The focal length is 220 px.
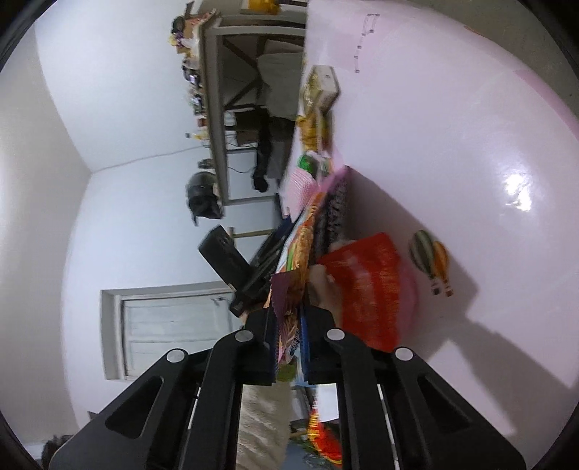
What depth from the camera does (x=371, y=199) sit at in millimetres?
204

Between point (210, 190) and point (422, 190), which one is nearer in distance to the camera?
point (422, 190)

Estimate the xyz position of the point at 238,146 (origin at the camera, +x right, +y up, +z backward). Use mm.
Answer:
(-420, 799, -1806)

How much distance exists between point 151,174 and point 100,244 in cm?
100.8

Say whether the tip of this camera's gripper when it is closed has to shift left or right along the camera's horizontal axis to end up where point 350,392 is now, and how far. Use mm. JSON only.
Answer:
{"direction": "right", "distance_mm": 17}

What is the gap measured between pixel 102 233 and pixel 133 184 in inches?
27.25

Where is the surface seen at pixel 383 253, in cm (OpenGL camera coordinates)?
(7.7, -1.2, -16.5)

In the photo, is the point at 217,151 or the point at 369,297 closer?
the point at 369,297

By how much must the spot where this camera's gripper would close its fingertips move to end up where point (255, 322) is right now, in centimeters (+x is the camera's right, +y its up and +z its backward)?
(-1.4, 0.0, 3.9)

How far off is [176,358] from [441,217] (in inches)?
6.32

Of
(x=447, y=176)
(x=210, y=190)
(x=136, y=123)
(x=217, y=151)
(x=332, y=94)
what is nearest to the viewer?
(x=447, y=176)

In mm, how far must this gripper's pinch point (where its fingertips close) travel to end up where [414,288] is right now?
100

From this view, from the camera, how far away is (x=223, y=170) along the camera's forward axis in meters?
1.185

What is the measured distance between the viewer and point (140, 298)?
180.9 cm

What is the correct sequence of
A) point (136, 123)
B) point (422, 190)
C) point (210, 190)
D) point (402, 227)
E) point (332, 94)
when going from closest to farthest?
1. point (422, 190)
2. point (402, 227)
3. point (332, 94)
4. point (210, 190)
5. point (136, 123)

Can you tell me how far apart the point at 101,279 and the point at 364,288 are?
7.646 feet

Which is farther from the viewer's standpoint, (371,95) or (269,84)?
(269,84)

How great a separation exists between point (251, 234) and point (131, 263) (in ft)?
4.202

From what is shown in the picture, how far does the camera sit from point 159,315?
70.11 inches

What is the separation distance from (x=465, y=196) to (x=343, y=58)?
216 mm

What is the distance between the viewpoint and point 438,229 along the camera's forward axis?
123 millimetres

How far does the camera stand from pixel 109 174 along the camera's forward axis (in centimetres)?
212.3

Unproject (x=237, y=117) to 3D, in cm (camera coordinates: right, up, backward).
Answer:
(-45.8, 112.9, -182.7)

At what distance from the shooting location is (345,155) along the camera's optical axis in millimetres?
245

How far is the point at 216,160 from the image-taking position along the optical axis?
3.538ft

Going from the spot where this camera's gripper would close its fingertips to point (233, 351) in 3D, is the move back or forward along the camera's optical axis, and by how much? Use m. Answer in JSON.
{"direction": "back", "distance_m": 0.060}

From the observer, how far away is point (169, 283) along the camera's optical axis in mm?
1685
